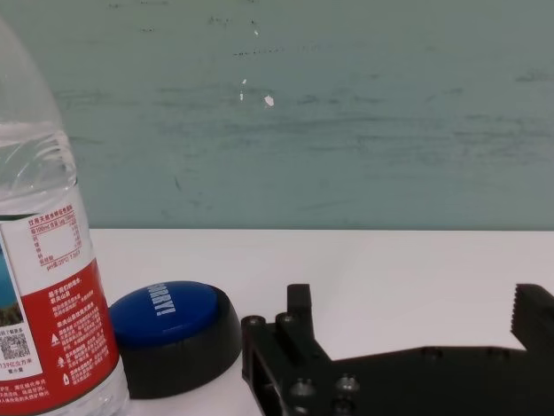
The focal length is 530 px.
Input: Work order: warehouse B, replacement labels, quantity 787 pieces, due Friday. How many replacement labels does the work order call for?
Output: The work order calls for 787 pieces.
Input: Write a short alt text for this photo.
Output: Robot gripper near a bottle and a blue button
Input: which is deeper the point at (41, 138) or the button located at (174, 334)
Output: button located at (174, 334)
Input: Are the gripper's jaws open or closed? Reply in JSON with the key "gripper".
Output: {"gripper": "open"}
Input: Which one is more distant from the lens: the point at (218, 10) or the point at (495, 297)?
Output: point at (218, 10)
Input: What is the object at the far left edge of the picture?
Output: A clear plastic bottle
